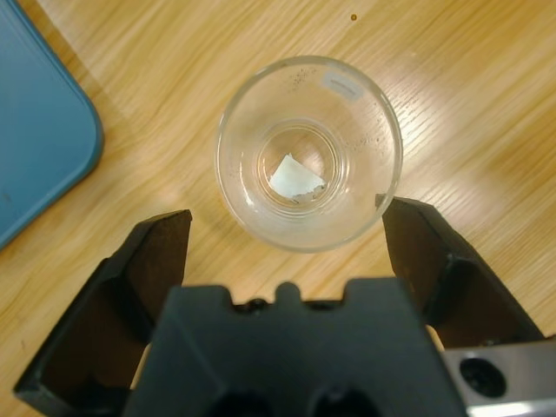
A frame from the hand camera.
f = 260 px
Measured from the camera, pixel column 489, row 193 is 7.2 inches away.
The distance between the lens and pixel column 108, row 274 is 2.8 inches.
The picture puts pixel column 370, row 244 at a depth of 7.5 inches.
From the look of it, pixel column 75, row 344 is 2.4 inches from the camera.
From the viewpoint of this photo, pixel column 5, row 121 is 6.6 inches away.
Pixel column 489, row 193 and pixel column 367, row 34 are 5.4 inches apart.
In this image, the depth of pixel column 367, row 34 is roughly 6.3 inches.
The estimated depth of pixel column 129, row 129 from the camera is 6.8 inches.
